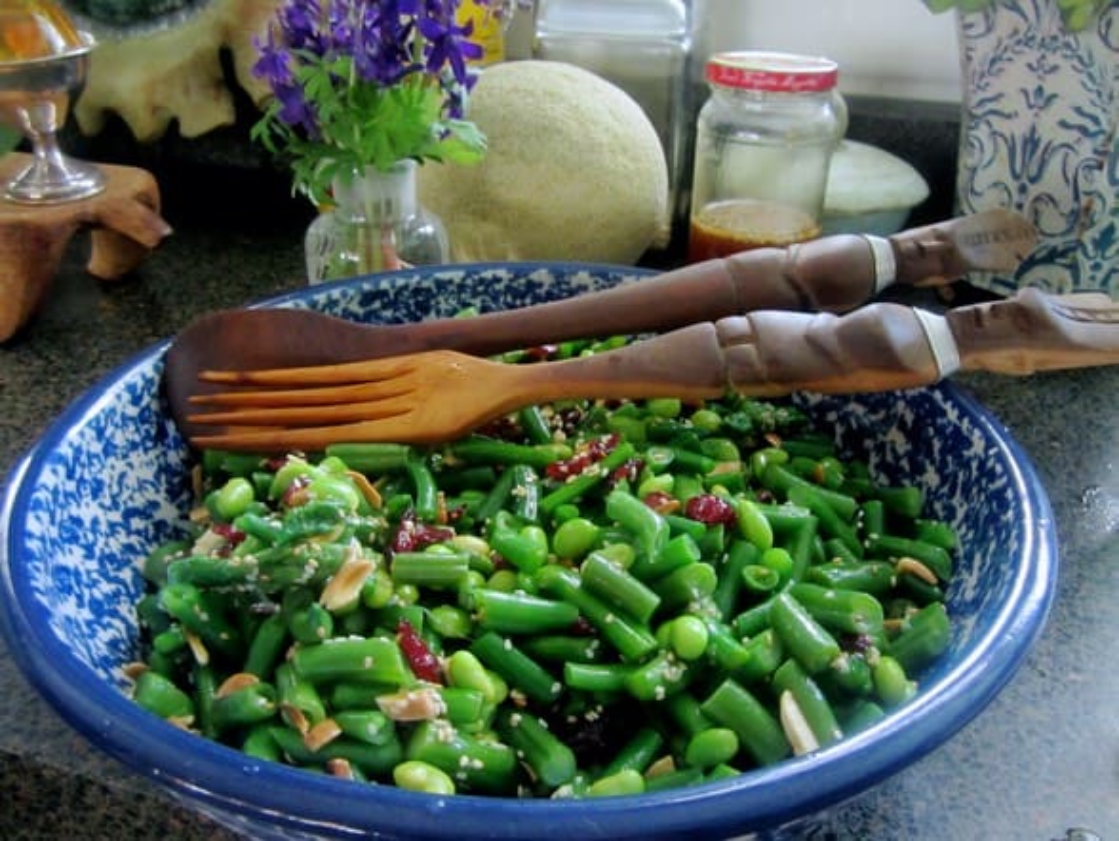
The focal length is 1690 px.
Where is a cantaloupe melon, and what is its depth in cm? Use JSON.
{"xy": [552, 172], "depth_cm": 78.3}
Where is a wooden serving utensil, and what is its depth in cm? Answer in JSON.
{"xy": [655, 373], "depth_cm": 59.6}
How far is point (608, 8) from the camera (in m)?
0.867
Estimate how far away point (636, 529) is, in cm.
55.5
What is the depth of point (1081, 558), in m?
0.624
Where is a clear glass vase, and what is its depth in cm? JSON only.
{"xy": [373, 227], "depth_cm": 74.3}
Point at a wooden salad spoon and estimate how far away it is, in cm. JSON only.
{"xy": [613, 309], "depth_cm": 63.2}
